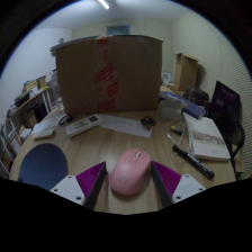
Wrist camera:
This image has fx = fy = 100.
The actual distance between the pink mouse at pixel (131, 172) and the round table at pixel (107, 141) is close to 144 millimetres.
Looking through the camera, the surface at (66, 169) is about 181 millimetres away.
Taking the round table at pixel (107, 141) as the reference, the surface at (177, 110) is farther away by 60 millimetres.
Taking depth into account, the surface at (177, 110) and the surface at (195, 154) are 185 millimetres apart.
In this image, the depth of the pink mouse at pixel (131, 172) is roughly 138 millimetres.
Seen from the camera, the surface at (104, 114) lies at a depth of 393 millimetres.
Comparing how far the surface at (195, 154) and the surface at (150, 53) are from the camera, the nearer is the surface at (195, 154).
